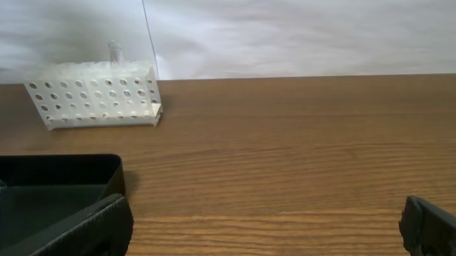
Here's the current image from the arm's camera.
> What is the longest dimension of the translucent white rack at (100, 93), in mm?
194 millimeters
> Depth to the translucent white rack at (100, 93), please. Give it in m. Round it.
0.44 meters
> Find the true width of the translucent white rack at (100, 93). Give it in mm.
104 millimeters
